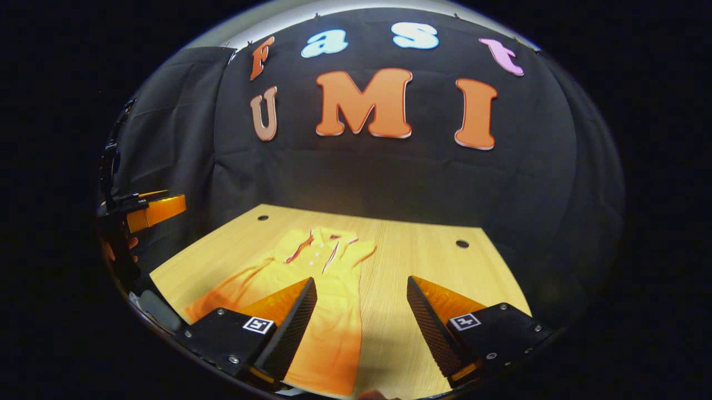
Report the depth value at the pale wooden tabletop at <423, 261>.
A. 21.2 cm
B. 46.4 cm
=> B.
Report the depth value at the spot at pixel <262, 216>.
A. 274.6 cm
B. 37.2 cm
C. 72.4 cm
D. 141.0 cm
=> C.
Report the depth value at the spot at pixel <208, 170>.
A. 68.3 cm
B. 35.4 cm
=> A.
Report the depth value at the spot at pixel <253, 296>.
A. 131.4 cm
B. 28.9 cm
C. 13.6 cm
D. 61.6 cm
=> B.
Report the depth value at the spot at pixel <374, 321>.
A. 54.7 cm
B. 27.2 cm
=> B.
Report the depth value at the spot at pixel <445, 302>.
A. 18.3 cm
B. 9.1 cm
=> B.
